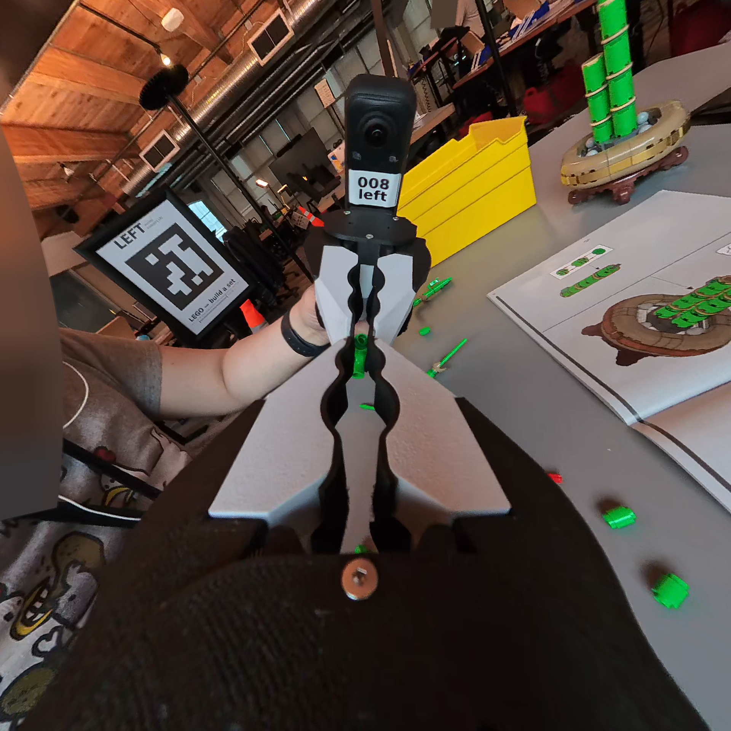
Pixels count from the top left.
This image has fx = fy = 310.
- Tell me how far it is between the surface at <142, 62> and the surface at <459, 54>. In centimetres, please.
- Roughly 425.7 cm.
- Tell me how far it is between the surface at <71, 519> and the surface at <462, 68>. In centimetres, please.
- Roughly 570.1 cm.
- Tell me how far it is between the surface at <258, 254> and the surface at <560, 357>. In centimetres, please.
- Roughly 357.2 cm.
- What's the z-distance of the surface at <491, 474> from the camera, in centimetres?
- Roughly 7.2 cm.
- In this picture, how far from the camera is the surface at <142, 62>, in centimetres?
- Roughly 417.1 cm.
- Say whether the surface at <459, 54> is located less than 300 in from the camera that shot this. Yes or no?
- Yes.
